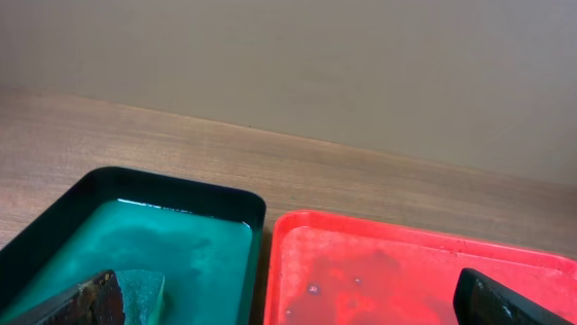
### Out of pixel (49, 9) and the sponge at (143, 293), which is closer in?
The sponge at (143, 293)

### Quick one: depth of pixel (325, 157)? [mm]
573 millimeters

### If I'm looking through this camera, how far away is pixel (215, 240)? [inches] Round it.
14 inches

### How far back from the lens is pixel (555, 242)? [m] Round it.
0.48 meters

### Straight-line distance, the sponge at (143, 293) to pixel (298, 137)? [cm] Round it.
42 centimeters

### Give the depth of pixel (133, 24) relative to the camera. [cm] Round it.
54 centimeters

